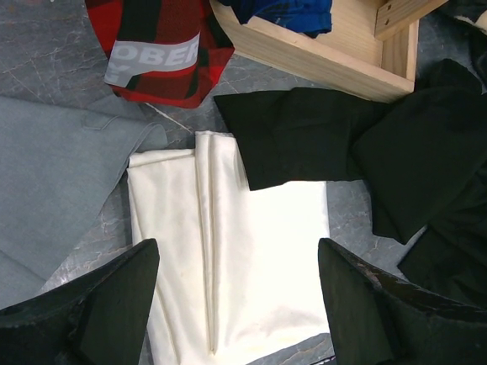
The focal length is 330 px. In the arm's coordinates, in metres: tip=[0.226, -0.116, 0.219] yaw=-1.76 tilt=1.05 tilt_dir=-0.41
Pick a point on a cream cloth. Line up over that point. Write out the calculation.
Cream cloth: pixel (239, 294)
Spot straight below the gripper: (170, 244)
Error right in the image ≈ 0.072 m
Error up in the image ≈ -0.052 m
Image right, in the arm's axes = (cos(yaw), sin(yaw)) = (cos(-1.76), sin(-1.76)) = (-0.188, -0.982)
Image up, in the arm's axes = (-sin(yaw), cos(yaw)) = (0.982, -0.188)
Move = error right × image right + error up × image up = 0.072 × (-0.188, -0.982) + (-0.052) × (0.982, -0.188) = (-0.065, -0.061) m
New position = tip + move = (0.226, -0.116) + (-0.065, -0.061) = (0.161, -0.177) m
Length of the move = √((-0.065)² + (-0.061)²) = 0.089 m
Lined up before moving (within 0.02 m)? 0.089 ≥ 0.02, so no
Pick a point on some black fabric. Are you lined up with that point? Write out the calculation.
Black fabric: pixel (427, 150)
Spot straight below the gripper: (170, 244)
Error right in the image ≈ 0.309 m
Error up in the image ≈ 0.113 m
Image right, in the arm's axes = (cos(yaw), sin(yaw)) = (cos(-1.76), sin(-1.76)) = (-0.188, -0.982)
Image up, in the arm's axes = (-sin(yaw), cos(yaw)) = (0.982, -0.188)
Move = error right × image right + error up × image up = 0.309 × (-0.188, -0.982) + 0.113 × (0.982, -0.188) = (0.053, -0.325) m
New position = tip + move = (0.226, -0.116) + (0.053, -0.325) = (0.279, -0.441) m
Length of the move = √(0.053² + (-0.325)²) = 0.329 m
Lined up (within 0.02 m)? 0.329 ≥ 0.02, so no
